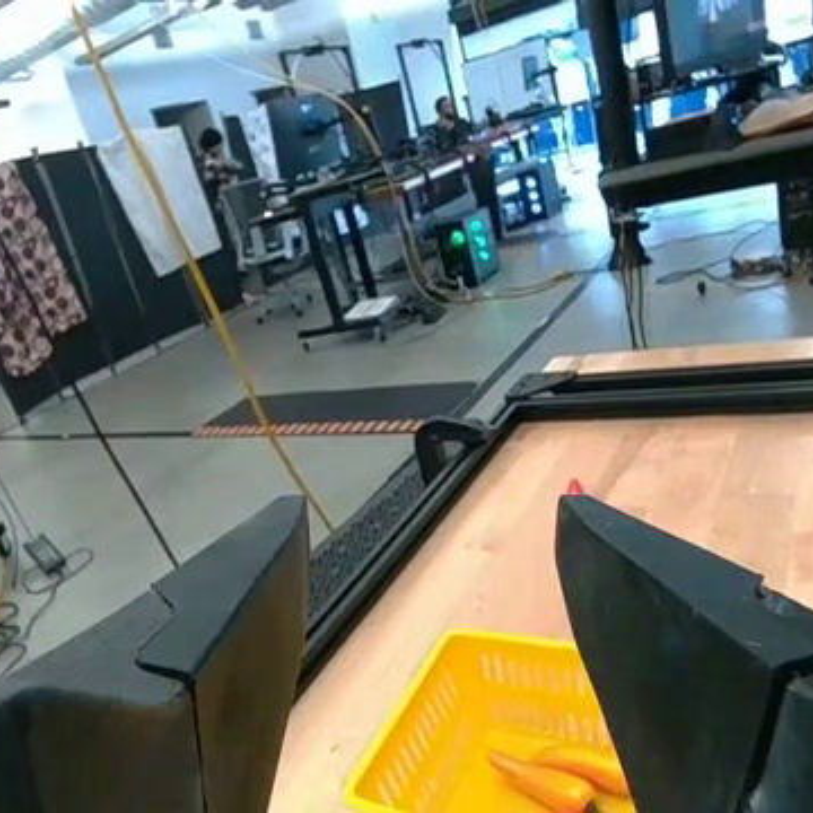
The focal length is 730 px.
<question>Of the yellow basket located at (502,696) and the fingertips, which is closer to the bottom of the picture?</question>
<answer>The yellow basket located at (502,696) is nearer the bottom of the picture than the fingertips.</answer>
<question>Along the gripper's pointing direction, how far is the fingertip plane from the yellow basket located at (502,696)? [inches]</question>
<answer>I'd say 7.9 in.</answer>
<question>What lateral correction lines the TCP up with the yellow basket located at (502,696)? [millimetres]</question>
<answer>Close to 56 mm to the right.</answer>
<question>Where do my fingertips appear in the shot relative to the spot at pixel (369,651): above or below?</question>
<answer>The fingertips appear above the spot at pixel (369,651) in the shot.</answer>
